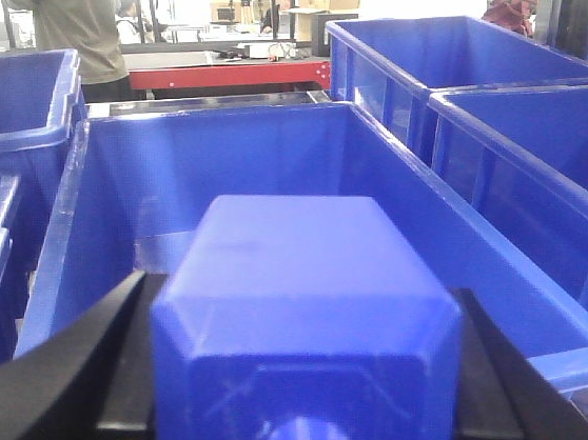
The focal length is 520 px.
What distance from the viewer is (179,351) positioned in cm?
6.7

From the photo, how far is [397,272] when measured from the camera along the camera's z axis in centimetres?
8.3

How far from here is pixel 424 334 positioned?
7.0 centimetres

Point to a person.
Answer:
(64, 23)

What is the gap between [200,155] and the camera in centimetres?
66.3

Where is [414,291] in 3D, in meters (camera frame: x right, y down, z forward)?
(0.018, 0.010, 0.077)

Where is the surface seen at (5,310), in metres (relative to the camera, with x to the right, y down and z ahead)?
(-0.232, 0.072, 0.422)

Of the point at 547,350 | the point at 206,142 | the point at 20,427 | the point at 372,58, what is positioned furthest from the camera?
the point at 372,58

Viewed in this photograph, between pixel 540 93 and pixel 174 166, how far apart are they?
525 millimetres

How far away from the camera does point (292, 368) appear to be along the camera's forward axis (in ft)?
0.219

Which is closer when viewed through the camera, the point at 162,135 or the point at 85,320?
the point at 85,320

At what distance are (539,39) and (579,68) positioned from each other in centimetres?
20.1

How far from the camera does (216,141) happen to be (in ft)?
2.164

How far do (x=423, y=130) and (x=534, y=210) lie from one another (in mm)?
247

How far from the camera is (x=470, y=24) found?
117.1cm

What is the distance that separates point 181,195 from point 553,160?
0.569m

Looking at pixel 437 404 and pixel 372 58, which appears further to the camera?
pixel 372 58

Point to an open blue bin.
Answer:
(271, 153)

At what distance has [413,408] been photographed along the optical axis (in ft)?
0.228

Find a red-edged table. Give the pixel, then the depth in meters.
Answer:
(227, 75), 1.565 meters
